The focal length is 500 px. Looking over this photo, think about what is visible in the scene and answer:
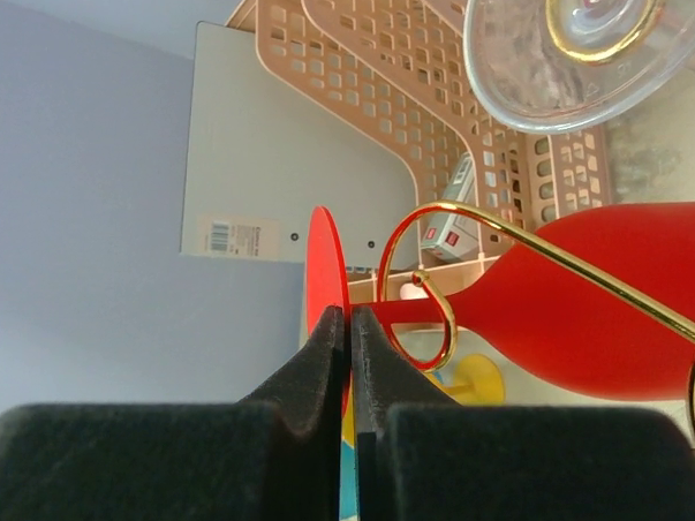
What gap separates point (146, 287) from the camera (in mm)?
772

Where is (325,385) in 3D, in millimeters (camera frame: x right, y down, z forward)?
(-4, 22, 87)

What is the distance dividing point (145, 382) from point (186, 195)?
42.0cm

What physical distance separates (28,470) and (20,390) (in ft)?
2.614

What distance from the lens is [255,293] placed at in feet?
2.856

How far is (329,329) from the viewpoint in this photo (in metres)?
0.119

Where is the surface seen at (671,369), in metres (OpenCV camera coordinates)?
(0.103, 0.035, 0.157)

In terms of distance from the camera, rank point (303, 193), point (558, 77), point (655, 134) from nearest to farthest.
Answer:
point (558, 77) < point (655, 134) < point (303, 193)

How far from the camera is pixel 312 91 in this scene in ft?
1.549

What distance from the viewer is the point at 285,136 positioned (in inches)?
20.21

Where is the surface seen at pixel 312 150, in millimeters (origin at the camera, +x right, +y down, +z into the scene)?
(-36, -115, 524)

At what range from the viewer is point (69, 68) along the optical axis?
2.333ft

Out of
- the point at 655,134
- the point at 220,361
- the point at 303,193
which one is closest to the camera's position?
the point at 655,134

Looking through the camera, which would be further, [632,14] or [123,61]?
[123,61]

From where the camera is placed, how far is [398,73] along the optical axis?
42.8cm

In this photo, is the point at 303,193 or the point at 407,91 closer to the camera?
the point at 407,91

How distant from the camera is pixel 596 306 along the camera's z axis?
0.155m

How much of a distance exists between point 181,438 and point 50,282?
2.566 ft

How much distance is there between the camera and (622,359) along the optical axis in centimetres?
15.7

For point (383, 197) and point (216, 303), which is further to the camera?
point (216, 303)

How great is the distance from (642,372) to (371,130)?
391mm

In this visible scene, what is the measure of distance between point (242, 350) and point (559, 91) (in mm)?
800

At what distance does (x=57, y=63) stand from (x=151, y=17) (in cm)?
15.3
